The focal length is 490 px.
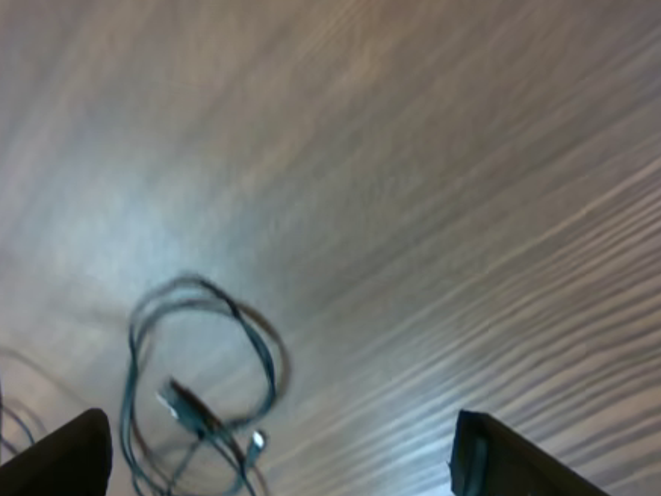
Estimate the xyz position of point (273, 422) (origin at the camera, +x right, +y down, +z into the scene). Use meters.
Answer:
(-0.042, 0.126, 0.350)

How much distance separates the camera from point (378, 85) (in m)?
0.26

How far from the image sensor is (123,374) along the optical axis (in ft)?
1.24

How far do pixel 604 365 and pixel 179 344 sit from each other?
0.886 feet

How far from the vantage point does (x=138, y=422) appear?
39.1 cm

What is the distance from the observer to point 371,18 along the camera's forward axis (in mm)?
251

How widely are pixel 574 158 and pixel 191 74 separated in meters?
0.21

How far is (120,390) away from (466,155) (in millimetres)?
318

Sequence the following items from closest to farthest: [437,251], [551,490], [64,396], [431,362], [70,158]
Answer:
[551,490]
[437,251]
[431,362]
[70,158]
[64,396]

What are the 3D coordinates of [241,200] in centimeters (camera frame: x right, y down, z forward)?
(-5.6, -3.0, 30.3)

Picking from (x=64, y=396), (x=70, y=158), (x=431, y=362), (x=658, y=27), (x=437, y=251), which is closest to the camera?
(x=658, y=27)

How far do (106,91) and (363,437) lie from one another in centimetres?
28.5

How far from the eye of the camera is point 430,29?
9.68 inches

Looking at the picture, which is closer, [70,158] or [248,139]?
[248,139]

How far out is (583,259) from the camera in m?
0.26

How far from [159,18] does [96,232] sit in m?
0.15

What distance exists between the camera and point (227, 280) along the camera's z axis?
32.4cm

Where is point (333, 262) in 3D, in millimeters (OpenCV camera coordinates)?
(1, 9, 299)

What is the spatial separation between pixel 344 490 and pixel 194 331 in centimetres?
15.7

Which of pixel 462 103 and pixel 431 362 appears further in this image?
pixel 431 362

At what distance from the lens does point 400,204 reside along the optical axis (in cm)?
27.7

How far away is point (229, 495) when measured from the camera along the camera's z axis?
386 mm

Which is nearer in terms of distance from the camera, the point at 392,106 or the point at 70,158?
the point at 392,106
